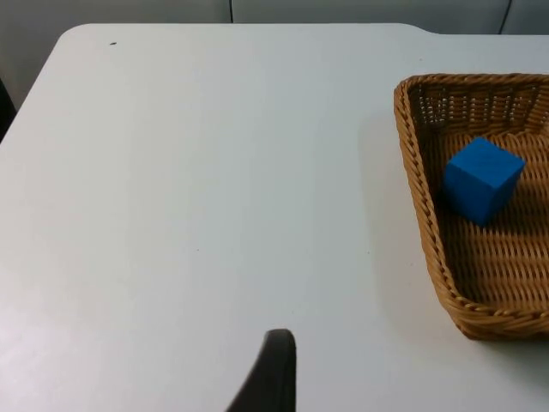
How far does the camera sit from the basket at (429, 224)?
~43.4 cm.
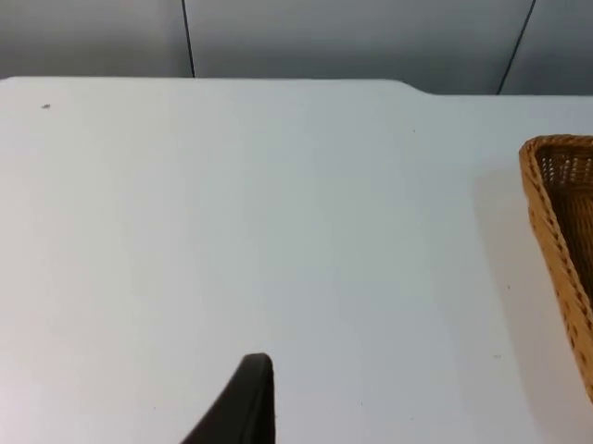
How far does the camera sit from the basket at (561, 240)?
~47.6 cm.
